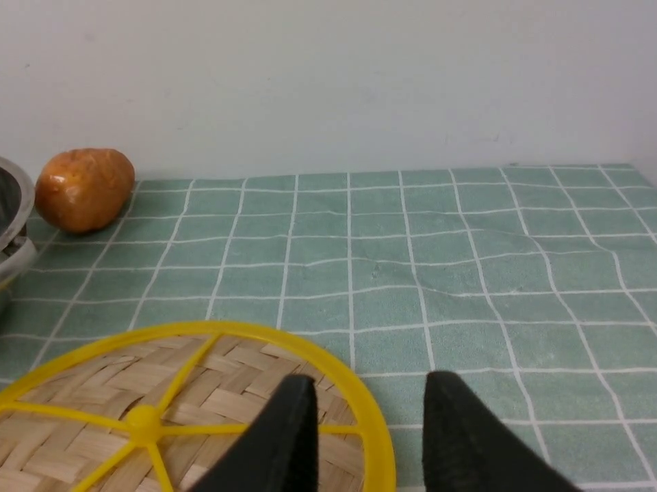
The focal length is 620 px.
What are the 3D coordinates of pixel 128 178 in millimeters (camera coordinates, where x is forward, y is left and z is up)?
(528, 167, 57)

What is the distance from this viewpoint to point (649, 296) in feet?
1.32

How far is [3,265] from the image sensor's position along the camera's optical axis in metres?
0.34

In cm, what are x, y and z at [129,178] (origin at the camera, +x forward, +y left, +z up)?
(53.1, 16.7, 5.7)

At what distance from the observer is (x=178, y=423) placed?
0.966 feet

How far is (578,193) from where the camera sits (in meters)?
0.53

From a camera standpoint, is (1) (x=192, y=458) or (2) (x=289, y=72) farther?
(2) (x=289, y=72)

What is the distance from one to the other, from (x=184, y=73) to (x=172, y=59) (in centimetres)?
1.4

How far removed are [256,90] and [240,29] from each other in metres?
0.05

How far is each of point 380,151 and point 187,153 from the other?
177mm

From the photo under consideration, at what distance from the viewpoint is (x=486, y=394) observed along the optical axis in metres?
0.34

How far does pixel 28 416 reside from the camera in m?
0.31

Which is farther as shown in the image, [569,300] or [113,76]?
[113,76]

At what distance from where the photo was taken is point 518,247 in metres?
0.46

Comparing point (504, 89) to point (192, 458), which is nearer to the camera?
point (192, 458)

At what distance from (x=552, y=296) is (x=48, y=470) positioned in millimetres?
308

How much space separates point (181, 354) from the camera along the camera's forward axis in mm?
349

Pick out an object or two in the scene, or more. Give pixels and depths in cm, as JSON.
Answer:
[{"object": "potato", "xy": [83, 188], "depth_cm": 48.0}, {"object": "lid", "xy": [145, 417], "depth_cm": 28.7}]
